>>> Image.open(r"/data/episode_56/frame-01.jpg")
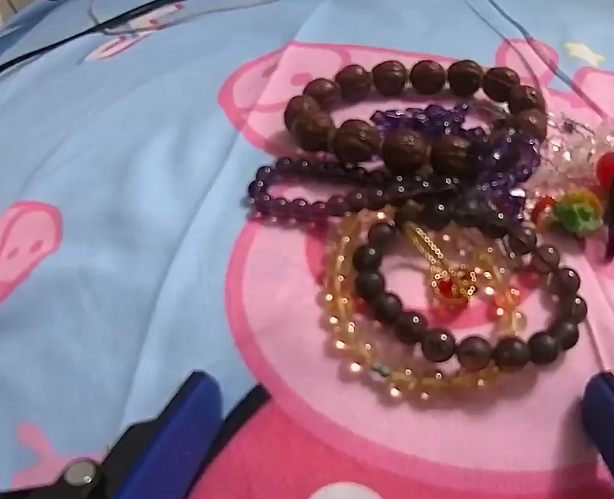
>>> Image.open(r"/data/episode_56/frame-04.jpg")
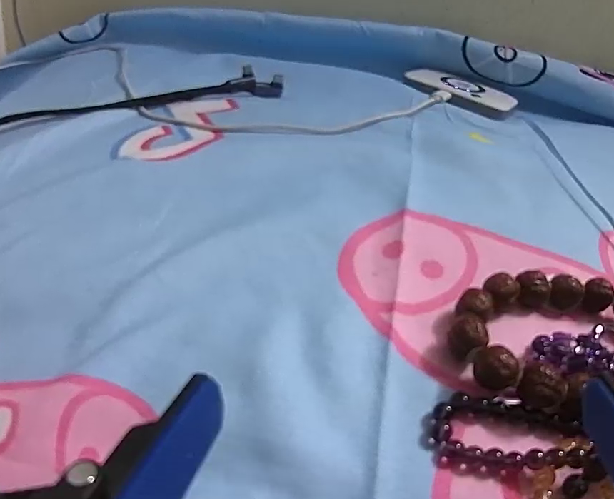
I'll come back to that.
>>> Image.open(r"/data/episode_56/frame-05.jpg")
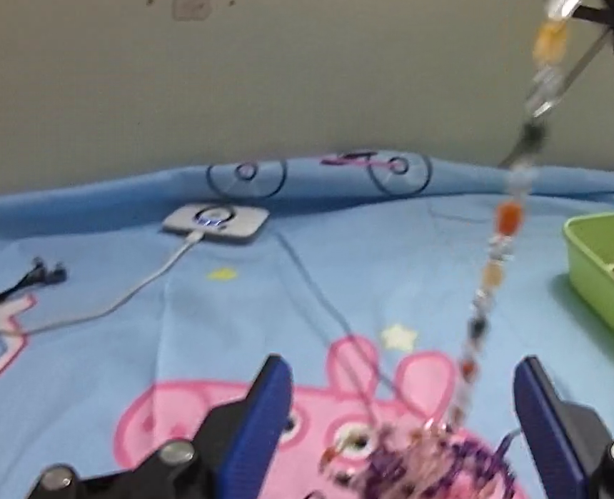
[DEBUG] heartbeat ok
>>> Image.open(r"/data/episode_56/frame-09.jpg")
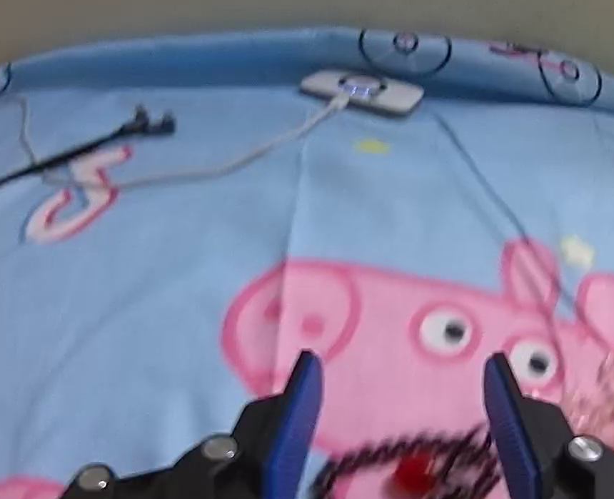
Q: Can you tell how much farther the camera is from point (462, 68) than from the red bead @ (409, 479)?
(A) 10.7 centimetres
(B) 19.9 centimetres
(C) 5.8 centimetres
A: B
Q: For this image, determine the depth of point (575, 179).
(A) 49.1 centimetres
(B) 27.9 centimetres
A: B
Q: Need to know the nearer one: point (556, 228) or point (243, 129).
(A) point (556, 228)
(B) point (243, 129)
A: A
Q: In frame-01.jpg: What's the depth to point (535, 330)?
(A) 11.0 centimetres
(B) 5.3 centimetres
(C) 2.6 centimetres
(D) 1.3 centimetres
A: A
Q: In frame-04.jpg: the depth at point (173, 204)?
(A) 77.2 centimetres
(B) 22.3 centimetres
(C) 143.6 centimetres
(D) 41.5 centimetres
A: B
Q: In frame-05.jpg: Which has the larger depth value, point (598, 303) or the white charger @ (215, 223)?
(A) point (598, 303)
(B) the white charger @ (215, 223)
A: B
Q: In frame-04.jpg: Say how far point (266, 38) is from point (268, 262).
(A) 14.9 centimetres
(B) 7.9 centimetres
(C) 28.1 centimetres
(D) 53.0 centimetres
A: C
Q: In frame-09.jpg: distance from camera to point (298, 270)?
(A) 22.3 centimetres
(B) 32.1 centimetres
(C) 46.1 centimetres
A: A
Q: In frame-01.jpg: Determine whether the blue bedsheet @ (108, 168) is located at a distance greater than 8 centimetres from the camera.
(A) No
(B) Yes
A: B
